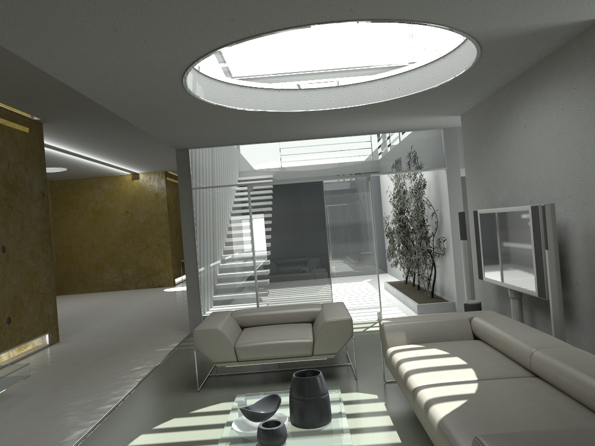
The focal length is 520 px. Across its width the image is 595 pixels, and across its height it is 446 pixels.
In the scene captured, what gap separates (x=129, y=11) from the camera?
283 cm

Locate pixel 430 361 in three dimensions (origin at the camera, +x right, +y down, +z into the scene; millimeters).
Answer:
(938, 974, 3623)

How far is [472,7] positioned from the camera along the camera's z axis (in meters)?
3.14

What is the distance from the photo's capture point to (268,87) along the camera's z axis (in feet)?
17.9

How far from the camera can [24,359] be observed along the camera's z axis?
6688mm

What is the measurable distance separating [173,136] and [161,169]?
8.16 metres

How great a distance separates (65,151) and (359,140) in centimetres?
620

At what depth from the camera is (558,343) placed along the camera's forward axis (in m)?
3.26

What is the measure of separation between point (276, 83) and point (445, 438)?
13.1ft

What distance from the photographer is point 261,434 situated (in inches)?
116

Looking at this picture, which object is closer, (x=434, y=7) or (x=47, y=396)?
(x=434, y=7)

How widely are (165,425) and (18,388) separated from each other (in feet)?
7.69

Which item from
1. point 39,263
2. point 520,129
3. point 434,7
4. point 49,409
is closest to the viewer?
point 434,7

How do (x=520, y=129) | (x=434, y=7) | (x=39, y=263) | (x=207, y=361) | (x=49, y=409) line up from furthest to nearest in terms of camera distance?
(x=39, y=263), (x=207, y=361), (x=520, y=129), (x=49, y=409), (x=434, y=7)

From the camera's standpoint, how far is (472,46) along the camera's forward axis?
4.26 meters

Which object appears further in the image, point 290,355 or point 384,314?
point 384,314

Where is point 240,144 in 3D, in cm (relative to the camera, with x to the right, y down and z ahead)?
(-82, -114, 749)

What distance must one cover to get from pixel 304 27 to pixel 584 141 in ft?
7.46

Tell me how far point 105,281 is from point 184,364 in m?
9.82

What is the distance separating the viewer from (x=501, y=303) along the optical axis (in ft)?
18.9

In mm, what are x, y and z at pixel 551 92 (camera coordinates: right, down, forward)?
(2108, -1084, 4283)

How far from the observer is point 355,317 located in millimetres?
7434
